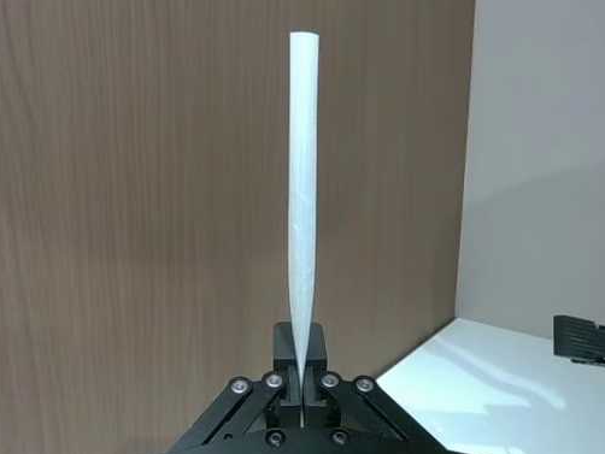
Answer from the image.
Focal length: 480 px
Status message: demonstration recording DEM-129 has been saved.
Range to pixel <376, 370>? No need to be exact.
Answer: 25 inches.
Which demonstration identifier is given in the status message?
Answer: The demonstration identifier given is DEM-129.
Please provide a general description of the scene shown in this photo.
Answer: A black gripper with visible screws is at the bottom of the view, with a slender white object standing upright between its fingers. Behind it is a brown wood-grain surface, and to the right there are a pale wall and a brightly lit white surface. Part of a black ridged object is visible at the right edge.
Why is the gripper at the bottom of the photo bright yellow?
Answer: The gripper is not yellow; it is black.
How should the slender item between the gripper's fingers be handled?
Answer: It should be held with a gentle, steady grip and kept aligned so that it does not bend or slip.
